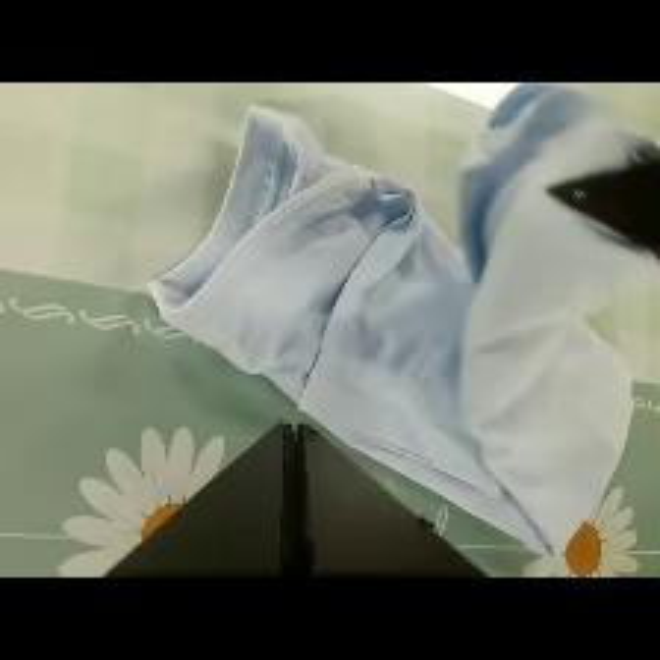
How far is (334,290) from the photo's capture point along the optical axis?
1.437 ft

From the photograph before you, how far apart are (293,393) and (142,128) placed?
0.178 meters

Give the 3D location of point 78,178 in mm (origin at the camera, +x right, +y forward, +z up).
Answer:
(-125, 386, 89)

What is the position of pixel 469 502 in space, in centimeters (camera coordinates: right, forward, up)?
(10.7, 46.9, -10.7)

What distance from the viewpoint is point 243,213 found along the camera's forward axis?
42.0 cm

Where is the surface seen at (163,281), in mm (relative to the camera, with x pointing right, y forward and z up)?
(-81, 400, 34)

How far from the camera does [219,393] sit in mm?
406

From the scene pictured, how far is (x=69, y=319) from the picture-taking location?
0.373 meters

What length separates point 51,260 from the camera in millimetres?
373

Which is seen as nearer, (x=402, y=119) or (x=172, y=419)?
(x=172, y=419)

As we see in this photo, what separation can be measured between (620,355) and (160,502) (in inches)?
15.29

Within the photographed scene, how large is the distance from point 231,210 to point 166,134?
58mm

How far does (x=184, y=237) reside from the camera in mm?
410

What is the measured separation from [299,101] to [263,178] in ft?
0.228

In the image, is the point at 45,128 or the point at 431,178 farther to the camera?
the point at 431,178

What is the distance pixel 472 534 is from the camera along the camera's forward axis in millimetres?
475

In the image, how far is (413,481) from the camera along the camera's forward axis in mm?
460

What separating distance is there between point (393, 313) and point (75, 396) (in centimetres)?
19.9

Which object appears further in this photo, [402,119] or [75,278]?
[402,119]

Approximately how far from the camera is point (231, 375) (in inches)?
16.21

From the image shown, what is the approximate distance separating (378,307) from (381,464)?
99mm
